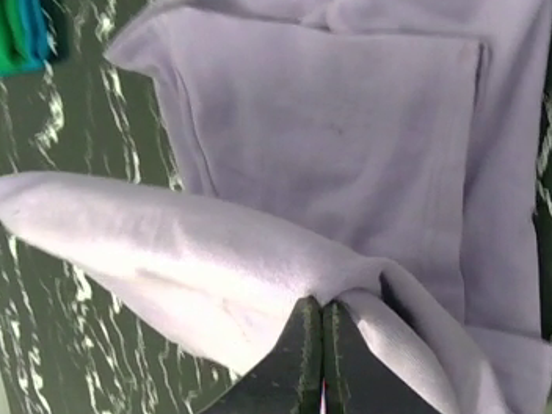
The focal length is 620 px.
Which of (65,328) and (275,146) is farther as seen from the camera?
(65,328)

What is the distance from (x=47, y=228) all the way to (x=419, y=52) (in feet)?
0.56

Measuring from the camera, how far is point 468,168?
0.26 meters

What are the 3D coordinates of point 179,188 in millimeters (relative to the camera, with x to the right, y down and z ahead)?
(-64, -12, 420)

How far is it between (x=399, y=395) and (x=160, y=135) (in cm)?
35.4

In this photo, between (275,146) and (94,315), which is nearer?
(275,146)

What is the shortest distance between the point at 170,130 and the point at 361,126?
0.15 meters

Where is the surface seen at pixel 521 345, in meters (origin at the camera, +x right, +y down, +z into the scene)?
(0.109, 0.062, 0.263)

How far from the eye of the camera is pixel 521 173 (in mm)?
250

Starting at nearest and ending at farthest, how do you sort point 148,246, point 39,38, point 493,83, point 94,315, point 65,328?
point 148,246 → point 493,83 → point 39,38 → point 94,315 → point 65,328

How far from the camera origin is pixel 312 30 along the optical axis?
0.986 ft

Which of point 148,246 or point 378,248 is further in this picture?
point 378,248

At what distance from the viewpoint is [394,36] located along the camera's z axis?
0.27 metres

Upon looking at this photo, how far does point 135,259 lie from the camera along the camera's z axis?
219mm

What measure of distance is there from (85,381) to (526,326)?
0.46 metres

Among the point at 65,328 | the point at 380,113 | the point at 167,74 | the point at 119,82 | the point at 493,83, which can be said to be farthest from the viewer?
the point at 65,328

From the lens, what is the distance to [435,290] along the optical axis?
0.28 meters

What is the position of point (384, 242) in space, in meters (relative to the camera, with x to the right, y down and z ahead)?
(0.053, 0.017, 0.293)

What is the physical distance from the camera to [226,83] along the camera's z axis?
348 mm

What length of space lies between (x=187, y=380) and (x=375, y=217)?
25.0 cm

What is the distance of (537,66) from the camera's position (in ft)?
0.78

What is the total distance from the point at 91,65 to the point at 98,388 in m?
0.30

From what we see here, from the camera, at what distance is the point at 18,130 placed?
22.16 inches
